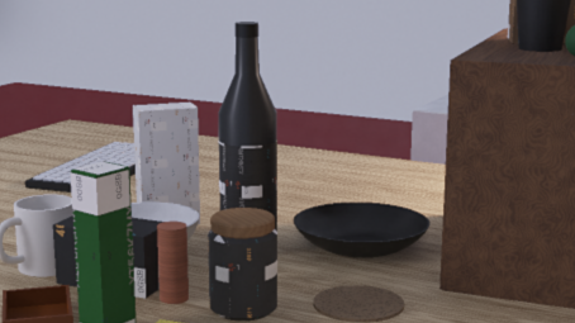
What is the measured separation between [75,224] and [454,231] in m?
0.439

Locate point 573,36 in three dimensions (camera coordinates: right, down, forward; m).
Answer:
(0.319, -0.140, 1.131)

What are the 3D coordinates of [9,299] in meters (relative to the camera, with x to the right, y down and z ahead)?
(-0.315, 0.156, 1.127)

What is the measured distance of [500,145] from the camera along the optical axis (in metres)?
1.130

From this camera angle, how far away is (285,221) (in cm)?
146.7

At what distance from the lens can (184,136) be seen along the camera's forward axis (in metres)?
1.412

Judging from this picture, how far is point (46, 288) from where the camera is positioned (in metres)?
1.135

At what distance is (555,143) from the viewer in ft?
3.633

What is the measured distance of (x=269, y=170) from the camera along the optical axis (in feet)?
4.231

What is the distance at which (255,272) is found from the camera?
1.086 metres

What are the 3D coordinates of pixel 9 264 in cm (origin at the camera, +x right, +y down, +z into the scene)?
(-34.3, 12.6, 122.7)

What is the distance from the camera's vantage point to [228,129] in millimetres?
1272

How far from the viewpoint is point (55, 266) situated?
48.76 inches
